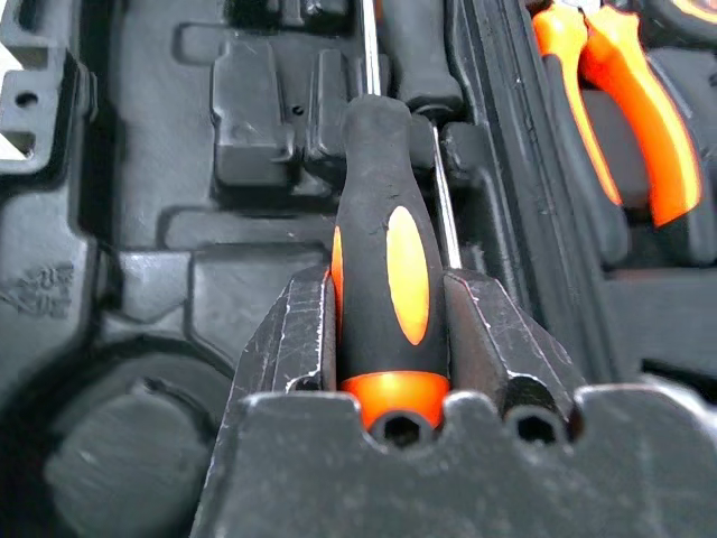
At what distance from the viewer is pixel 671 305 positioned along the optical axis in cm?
13.0

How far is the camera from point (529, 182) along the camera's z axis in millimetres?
134

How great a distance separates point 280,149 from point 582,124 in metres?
0.098

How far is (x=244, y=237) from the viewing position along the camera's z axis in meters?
0.131

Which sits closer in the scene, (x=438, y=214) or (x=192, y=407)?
(x=192, y=407)

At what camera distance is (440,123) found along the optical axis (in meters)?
0.144

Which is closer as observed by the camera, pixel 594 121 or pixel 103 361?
pixel 103 361

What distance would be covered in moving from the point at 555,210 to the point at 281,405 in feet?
0.366

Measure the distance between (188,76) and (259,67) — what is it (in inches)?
1.24

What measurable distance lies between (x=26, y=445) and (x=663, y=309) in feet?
0.547

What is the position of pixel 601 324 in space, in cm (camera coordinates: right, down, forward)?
(6.7, 1.6, 12.0)

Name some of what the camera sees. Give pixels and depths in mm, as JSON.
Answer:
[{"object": "orange-and-black screwdriver", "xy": [380, 168], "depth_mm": 99}]

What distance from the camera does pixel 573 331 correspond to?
0.118 meters

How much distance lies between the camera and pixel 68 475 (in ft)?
0.310

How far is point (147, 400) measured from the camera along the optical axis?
10.2 cm

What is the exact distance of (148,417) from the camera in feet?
0.331

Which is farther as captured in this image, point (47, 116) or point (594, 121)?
point (594, 121)

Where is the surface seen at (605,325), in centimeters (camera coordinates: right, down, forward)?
(6.8, 1.6, 12.1)
